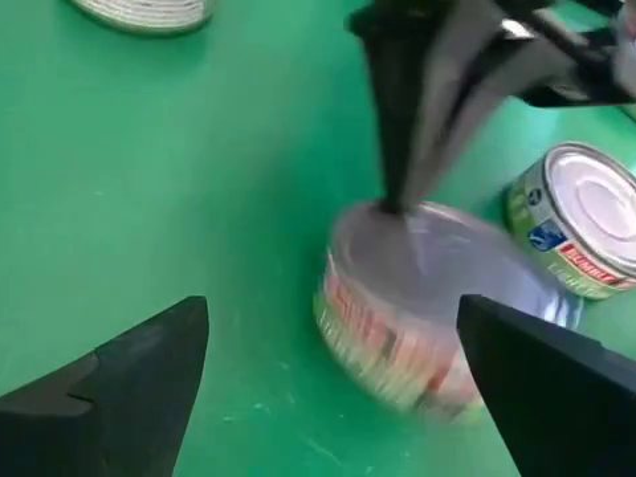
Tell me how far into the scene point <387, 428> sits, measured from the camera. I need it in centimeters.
16.6 centimeters
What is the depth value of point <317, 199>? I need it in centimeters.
20.8 centimeters
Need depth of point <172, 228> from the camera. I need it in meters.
0.173 meters
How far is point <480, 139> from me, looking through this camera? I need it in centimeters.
28.2 centimeters
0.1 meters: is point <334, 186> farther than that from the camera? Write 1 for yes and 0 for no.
1
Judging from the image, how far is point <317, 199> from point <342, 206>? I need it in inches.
0.5 inches
